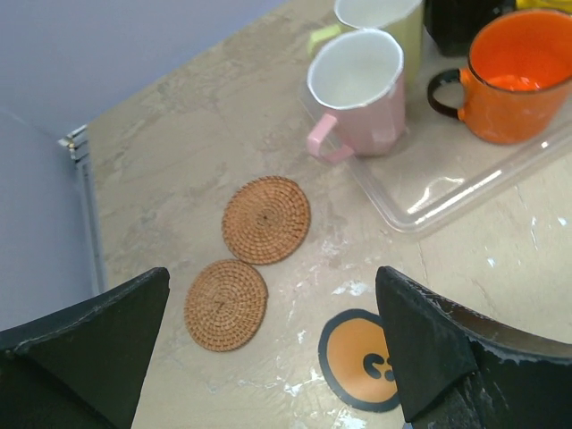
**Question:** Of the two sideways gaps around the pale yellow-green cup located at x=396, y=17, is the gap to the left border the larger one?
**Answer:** yes

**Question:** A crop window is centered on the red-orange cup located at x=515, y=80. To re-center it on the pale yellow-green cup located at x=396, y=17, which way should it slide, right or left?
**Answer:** left

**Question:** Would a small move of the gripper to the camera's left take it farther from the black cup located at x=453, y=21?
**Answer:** yes

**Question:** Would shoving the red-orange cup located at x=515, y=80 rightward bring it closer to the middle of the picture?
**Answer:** no

